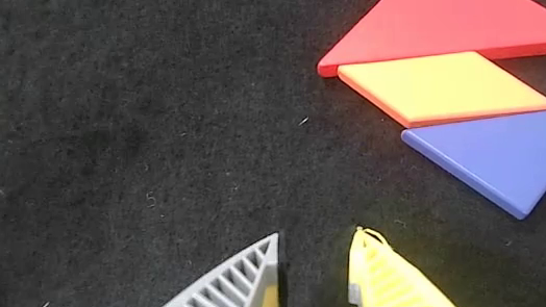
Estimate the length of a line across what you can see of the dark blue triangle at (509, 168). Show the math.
Physical size ≈ 3.3 cm
Edge pixels: (503, 117), (516, 218)
Size in the image = √((516 - 503)² + (218 - 117)²) = 102 px
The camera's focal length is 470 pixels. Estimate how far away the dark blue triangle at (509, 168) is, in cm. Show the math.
Depth = focal length · physical size / size in the image = 470 · 3.3 / 102 = 15.2 cm
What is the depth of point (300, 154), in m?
0.170
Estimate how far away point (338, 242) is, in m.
0.158
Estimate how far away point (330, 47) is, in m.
0.182
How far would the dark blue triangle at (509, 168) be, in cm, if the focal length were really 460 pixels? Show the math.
Depth = focal length · physical size / size in the image = 460 · 3.3 / 102 = 14.9 cm
